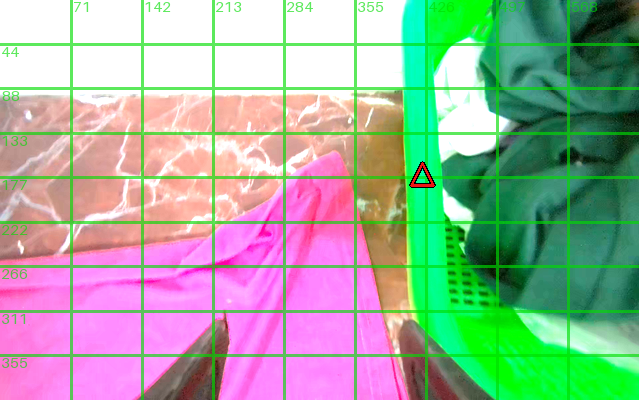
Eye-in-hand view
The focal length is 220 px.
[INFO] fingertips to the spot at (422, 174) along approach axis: 3.9 cm
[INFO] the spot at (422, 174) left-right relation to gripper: Right
